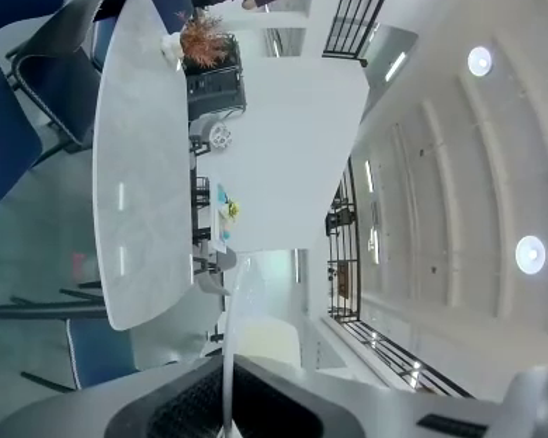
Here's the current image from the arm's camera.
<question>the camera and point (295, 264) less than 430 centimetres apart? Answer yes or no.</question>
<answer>no</answer>
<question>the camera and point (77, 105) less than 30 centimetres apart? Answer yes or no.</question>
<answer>no</answer>
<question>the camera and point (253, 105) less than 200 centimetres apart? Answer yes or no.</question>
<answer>no</answer>
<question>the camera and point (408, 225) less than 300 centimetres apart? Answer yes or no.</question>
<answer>no</answer>
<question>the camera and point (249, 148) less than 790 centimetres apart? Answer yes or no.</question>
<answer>yes</answer>
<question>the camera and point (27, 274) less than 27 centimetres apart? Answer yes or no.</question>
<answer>no</answer>
